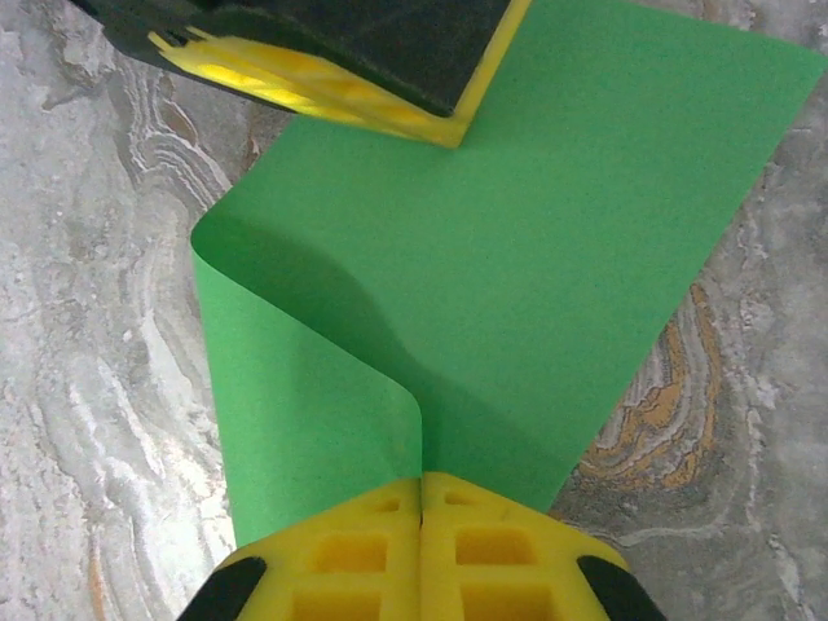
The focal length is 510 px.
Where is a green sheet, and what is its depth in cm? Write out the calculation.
Pixel: (418, 307)
Endpoints: (276, 142), (637, 366)
Span in the image = sqrt((637 - 276)**2 + (366 - 142)**2) = 425 px
Physical span ~ 9.8 cm
Distance = focal length * physical span / span in the image = 510 * 9.8 / 425 = 11.8 cm
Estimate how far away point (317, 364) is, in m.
0.112
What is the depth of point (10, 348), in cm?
12.9
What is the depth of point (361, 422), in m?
0.109
